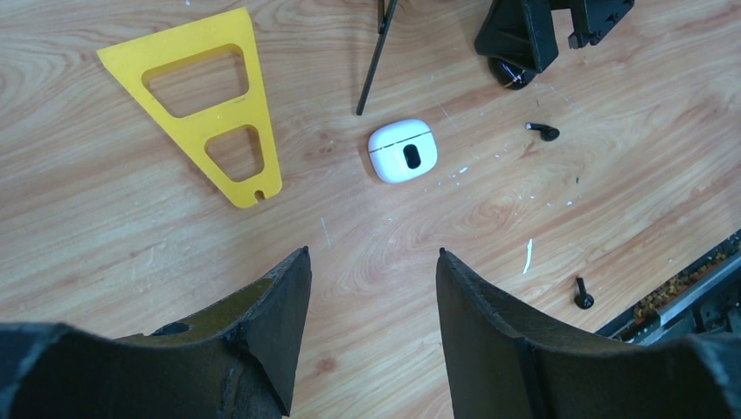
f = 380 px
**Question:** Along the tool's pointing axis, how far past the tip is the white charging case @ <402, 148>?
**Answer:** 13.7 centimetres.

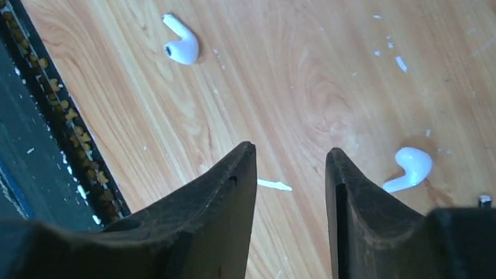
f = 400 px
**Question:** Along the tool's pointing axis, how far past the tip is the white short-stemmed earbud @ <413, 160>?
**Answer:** 2.4 centimetres.

